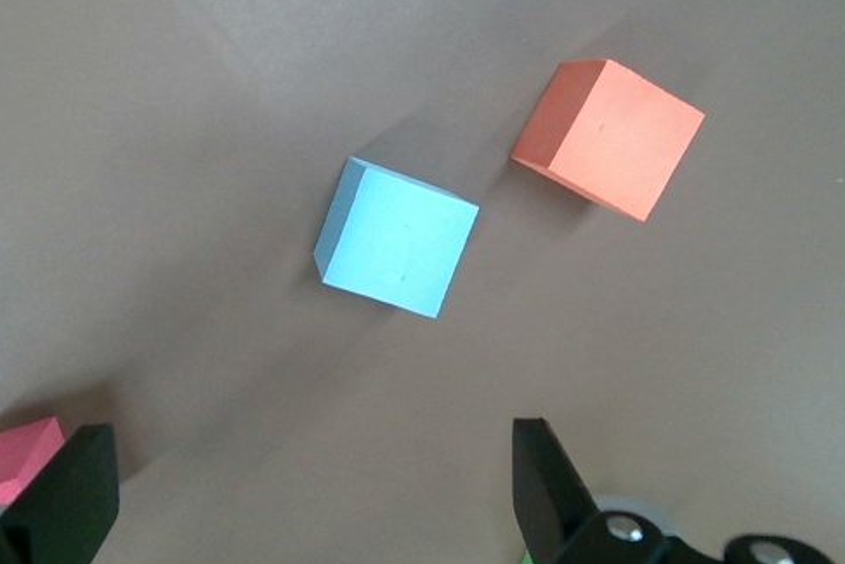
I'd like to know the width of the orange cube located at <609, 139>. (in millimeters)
Around 80 millimeters
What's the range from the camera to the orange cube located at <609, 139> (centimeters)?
Around 33.1 centimeters
